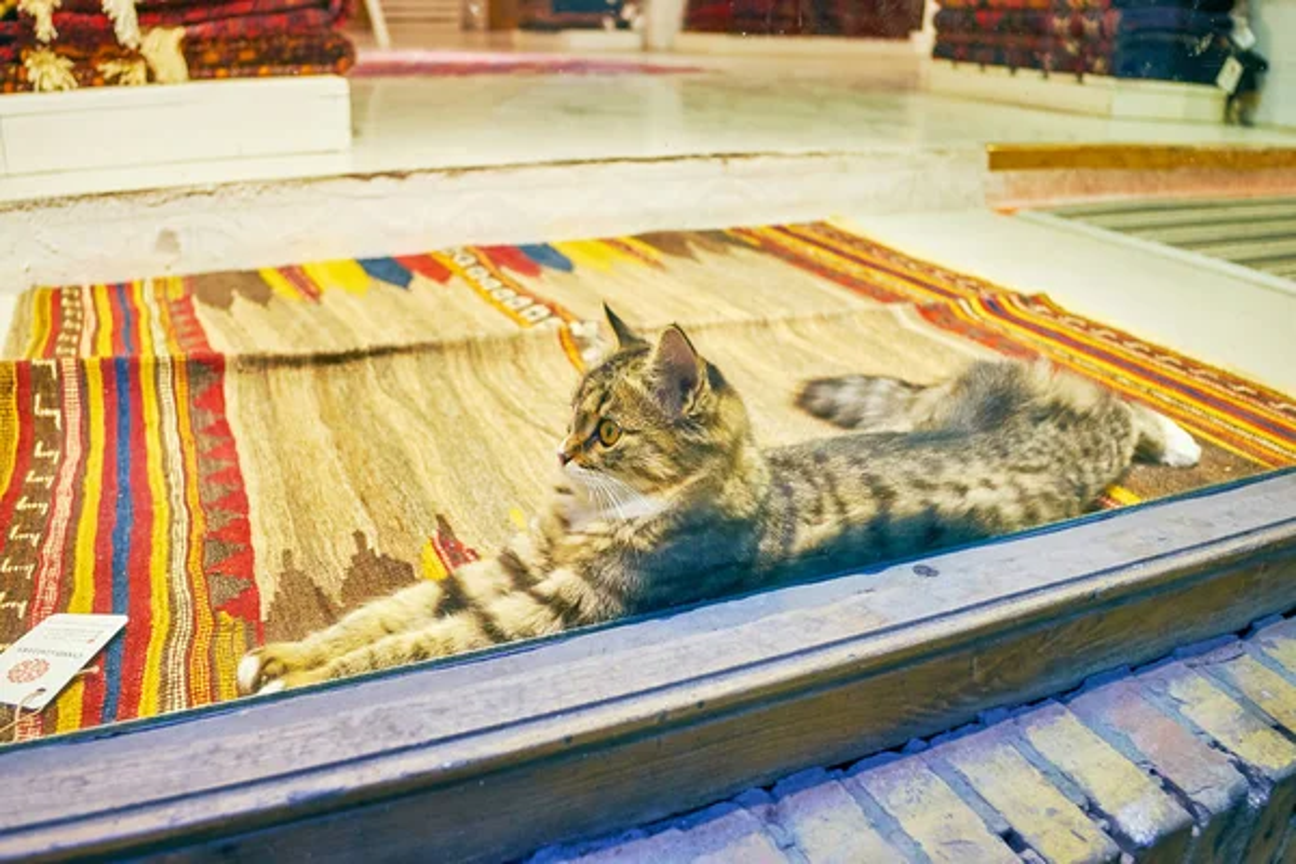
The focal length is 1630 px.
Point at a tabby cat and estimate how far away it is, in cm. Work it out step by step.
Location: (750, 497)
Endpoints: (245, 659), (1165, 420)
Apparent size = √((1165 − 245)² + (659 − 420)²) = 951 px
True size ≈ 62.0 cm
Distance from the camera = focal length × true size / apparent size = 1630 × 62.0 / 951 = 106.3 cm
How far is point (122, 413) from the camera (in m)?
1.39
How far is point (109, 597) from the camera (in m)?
1.10
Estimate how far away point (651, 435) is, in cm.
105.3
